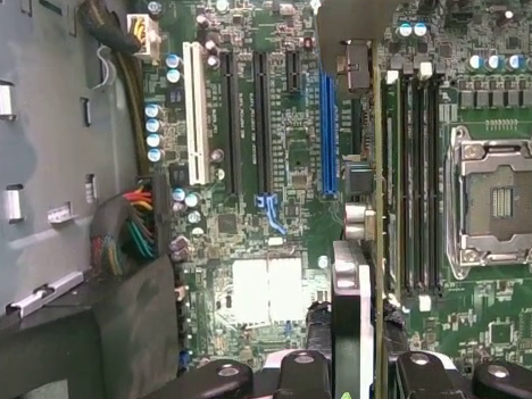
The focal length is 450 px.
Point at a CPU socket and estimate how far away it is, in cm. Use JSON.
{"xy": [500, 182], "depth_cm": 29.7}
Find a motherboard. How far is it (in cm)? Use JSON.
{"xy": [498, 67], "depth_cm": 29.2}
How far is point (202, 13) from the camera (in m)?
0.278
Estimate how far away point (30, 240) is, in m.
0.175
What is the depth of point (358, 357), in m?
0.128
